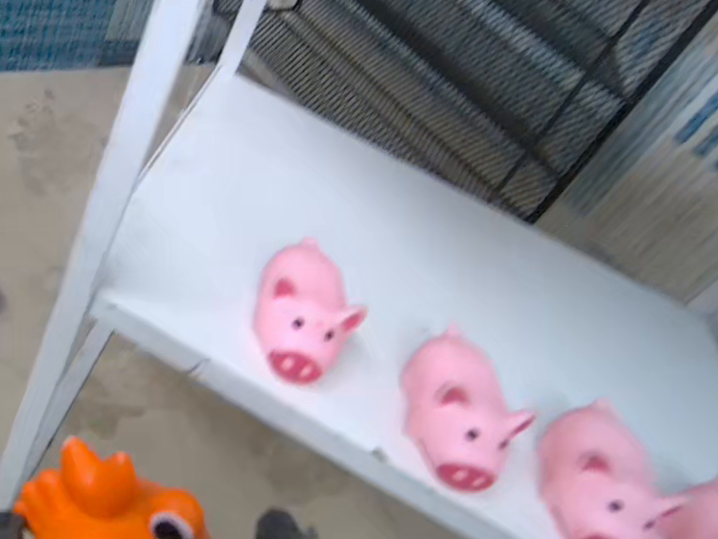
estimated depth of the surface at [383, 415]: 0.246 meters
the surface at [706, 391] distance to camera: 0.371 meters
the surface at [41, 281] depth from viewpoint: 0.399 meters
